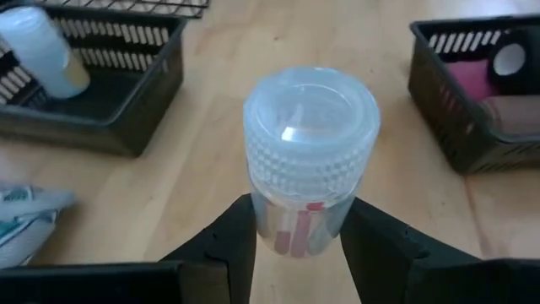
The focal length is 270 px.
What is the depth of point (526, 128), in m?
0.16
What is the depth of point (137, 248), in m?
0.16
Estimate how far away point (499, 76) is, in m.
0.17
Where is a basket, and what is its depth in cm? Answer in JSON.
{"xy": [481, 150], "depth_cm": 15.3}
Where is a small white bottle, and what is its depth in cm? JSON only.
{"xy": [32, 37], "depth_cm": 18.7}
